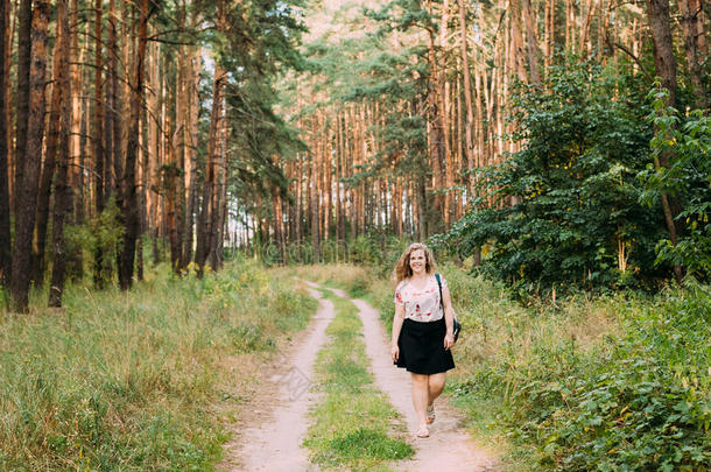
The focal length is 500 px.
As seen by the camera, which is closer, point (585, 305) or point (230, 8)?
point (585, 305)

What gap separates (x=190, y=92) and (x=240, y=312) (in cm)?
1212

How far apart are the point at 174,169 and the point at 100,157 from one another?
2.18m

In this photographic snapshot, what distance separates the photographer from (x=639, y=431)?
3.62m

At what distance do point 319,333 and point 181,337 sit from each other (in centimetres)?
556

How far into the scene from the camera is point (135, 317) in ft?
29.0

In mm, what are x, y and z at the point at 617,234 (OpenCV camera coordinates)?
(4435, -20, 8438)

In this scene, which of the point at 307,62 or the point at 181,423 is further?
the point at 307,62

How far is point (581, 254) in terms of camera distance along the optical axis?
878cm

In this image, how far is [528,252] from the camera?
30.1 feet

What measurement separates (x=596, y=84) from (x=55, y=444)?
9.69m

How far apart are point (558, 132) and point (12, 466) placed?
29.4ft

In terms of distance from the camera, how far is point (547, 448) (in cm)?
389

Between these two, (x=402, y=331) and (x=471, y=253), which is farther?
(x=471, y=253)

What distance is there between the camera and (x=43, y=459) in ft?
12.3

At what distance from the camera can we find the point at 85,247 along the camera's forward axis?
14.2 metres

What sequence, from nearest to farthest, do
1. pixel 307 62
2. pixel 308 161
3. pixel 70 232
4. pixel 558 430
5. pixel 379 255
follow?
pixel 558 430, pixel 70 232, pixel 307 62, pixel 379 255, pixel 308 161

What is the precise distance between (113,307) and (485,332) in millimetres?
7520

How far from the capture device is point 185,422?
5.13m

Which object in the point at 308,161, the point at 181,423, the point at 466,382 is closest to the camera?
the point at 181,423

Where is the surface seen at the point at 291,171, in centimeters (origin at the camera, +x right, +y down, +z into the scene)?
(-616, -622, 4831)

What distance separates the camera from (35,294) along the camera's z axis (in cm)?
1207

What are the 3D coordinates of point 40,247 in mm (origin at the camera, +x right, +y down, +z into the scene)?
(-7758, 287, 12250)
